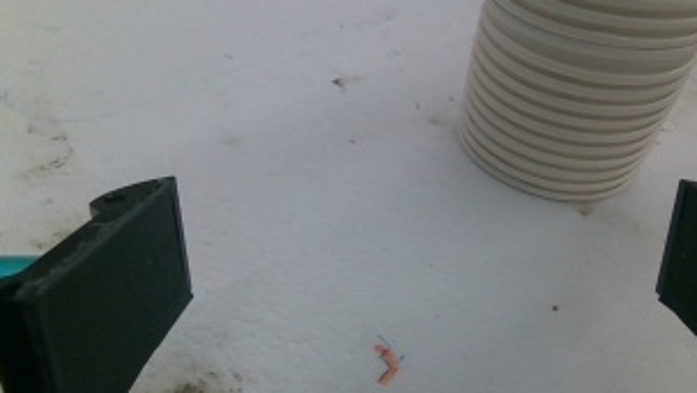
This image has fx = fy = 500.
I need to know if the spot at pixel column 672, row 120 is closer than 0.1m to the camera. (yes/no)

no

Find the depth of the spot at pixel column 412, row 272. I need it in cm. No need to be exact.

15cm

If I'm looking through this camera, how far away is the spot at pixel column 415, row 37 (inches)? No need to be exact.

11in

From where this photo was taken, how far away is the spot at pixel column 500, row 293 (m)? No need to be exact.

0.15m

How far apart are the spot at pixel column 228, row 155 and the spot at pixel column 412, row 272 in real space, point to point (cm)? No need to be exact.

9cm

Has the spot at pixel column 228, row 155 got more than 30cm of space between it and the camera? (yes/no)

no

